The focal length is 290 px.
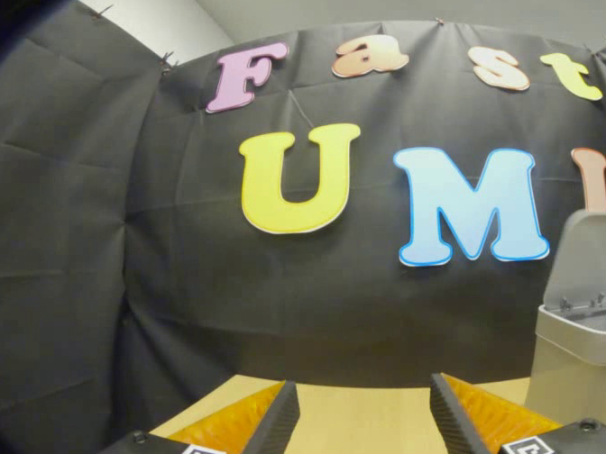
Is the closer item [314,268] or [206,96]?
[314,268]

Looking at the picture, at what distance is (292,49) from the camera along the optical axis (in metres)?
0.860

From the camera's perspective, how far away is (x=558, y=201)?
55.1 cm

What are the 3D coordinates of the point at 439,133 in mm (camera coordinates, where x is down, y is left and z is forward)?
(-295, -349, 673)

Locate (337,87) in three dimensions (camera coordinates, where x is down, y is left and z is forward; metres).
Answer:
(-0.482, -0.084, 0.780)

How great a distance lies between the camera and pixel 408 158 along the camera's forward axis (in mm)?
673

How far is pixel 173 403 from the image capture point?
2.597 feet

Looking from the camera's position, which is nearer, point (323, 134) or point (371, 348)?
point (371, 348)

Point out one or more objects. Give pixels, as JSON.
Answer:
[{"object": "pale grey plastic desktop bin", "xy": [601, 365]}]

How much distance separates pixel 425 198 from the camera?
0.648 m

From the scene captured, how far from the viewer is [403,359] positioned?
61.6 cm

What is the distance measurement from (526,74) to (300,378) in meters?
1.299

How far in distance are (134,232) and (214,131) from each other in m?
0.471

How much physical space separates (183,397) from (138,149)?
1.041 m

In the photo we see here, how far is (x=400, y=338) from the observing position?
2.053ft

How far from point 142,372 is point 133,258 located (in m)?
0.489

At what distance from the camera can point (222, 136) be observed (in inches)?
33.57

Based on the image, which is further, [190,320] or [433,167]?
[190,320]
